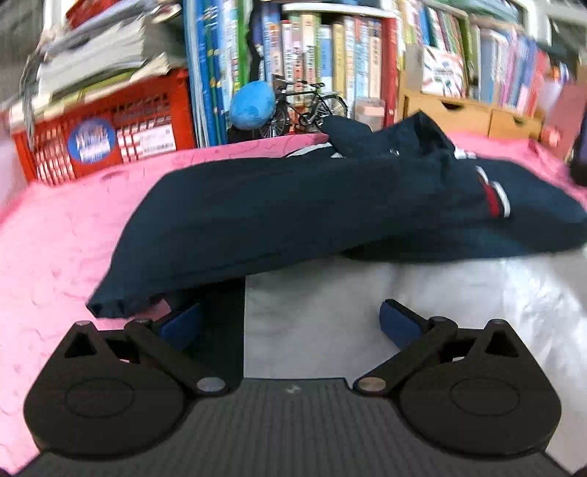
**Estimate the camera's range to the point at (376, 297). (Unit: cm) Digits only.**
15.1

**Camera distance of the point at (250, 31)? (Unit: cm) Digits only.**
32.9

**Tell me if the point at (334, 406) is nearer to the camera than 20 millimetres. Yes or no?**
No.

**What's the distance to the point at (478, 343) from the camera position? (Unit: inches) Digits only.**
2.6

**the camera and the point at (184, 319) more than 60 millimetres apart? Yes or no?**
Yes.

